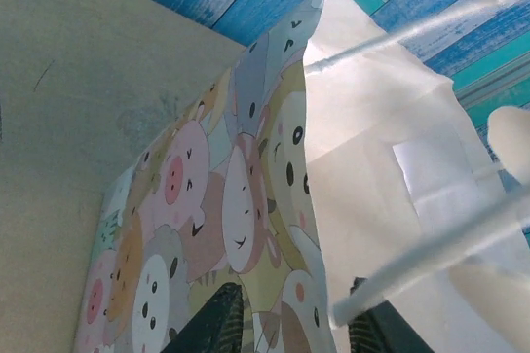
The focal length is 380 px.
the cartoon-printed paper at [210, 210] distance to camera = 16.5 centimeters
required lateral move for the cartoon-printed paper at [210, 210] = left
